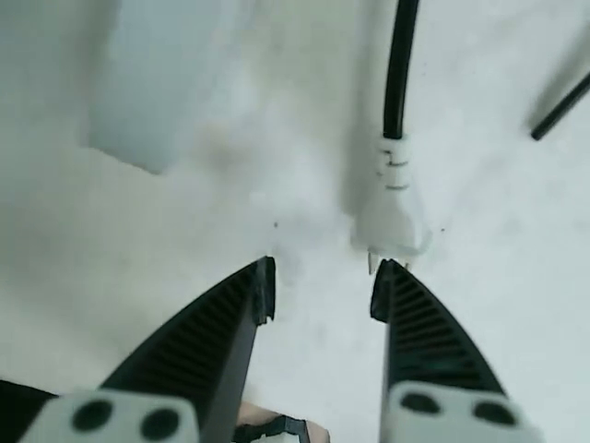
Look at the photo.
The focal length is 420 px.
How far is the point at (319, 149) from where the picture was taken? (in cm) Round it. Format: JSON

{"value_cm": 13}

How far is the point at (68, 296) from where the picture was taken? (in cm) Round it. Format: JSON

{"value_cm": 18}

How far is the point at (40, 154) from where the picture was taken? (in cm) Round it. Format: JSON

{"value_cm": 14}

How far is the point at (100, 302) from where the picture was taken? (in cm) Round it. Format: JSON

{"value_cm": 18}

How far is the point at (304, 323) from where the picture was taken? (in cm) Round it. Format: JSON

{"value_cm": 18}

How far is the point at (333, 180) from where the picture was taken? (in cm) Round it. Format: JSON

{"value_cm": 13}

